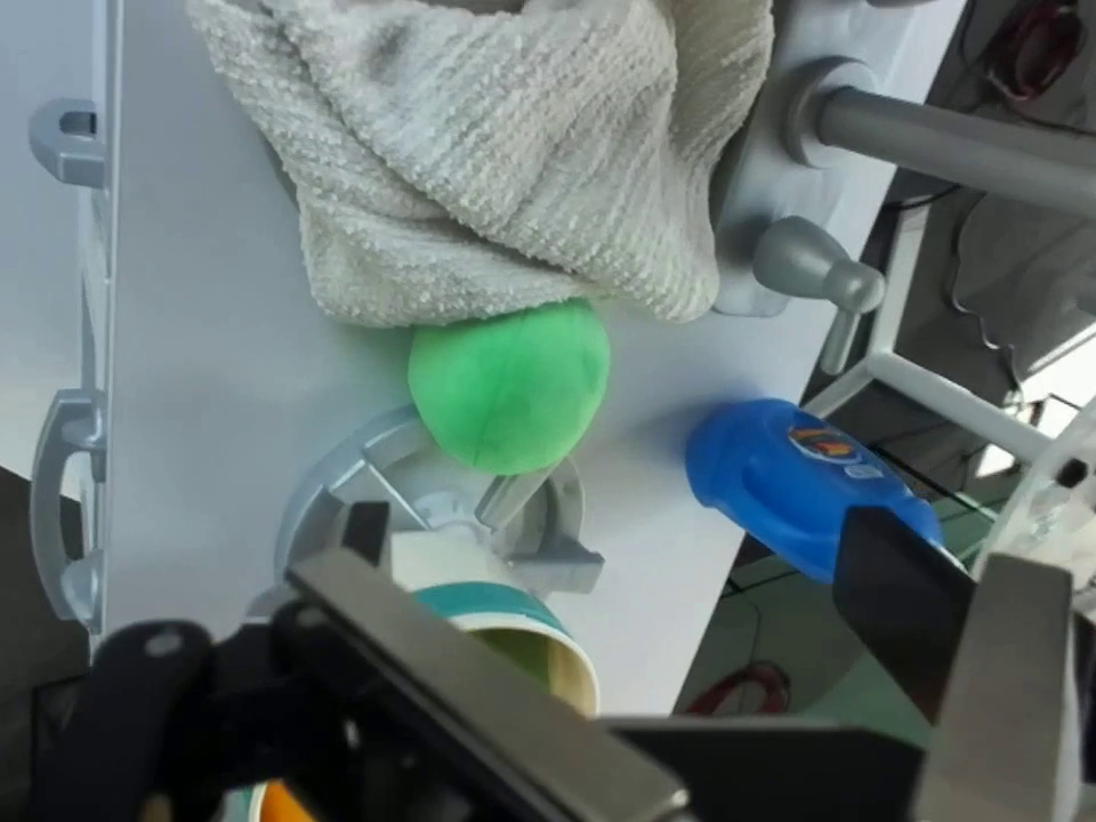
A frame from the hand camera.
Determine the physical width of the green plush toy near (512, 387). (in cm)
Maybe 6.3 cm.
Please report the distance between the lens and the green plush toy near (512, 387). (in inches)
10.1 in.
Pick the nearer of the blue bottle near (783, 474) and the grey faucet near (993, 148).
Looks like the grey faucet.
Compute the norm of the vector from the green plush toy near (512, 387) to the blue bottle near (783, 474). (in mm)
They're about 138 mm apart.
